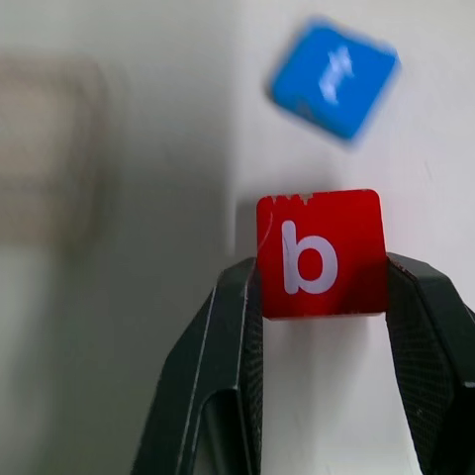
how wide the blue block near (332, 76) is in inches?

Around 1.3 inches.

